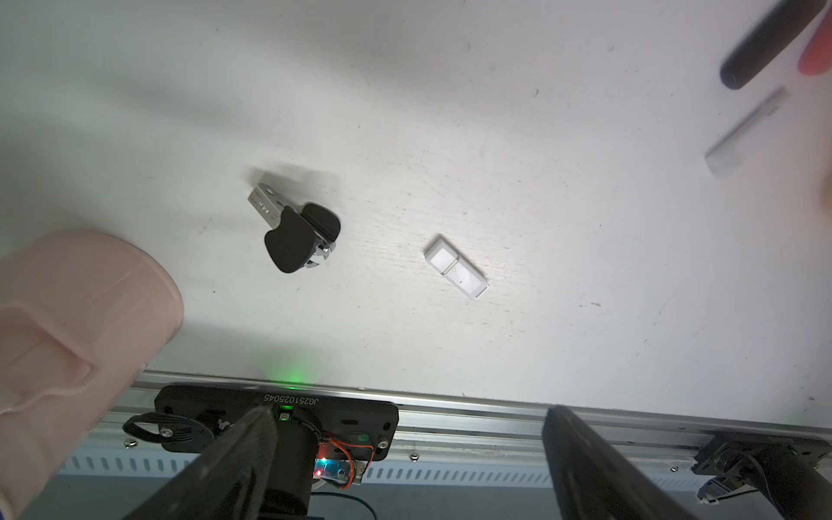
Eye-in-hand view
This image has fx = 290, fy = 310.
distance, fingertips to the swivel drive @ column 465, row 277	12.7 centimetres
